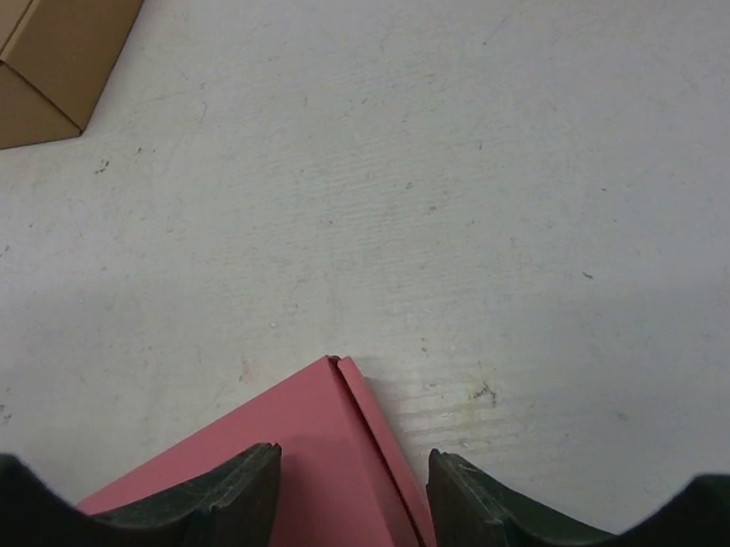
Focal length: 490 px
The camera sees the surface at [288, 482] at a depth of 15 cm.
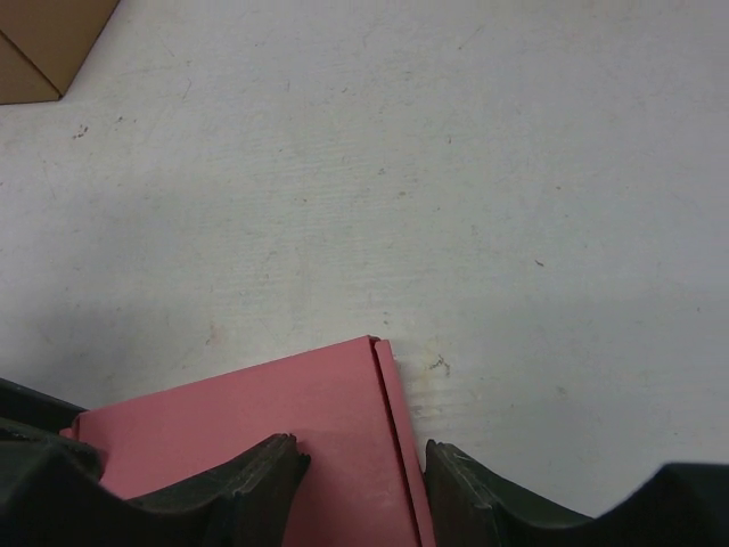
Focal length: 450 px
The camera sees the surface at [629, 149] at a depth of 19 cm.
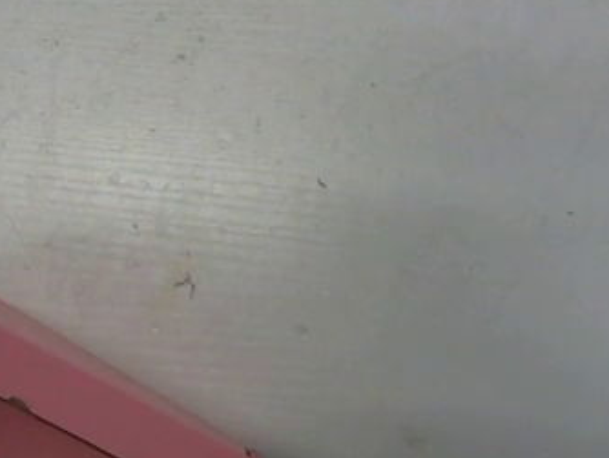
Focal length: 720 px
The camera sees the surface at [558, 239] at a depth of 25 cm.
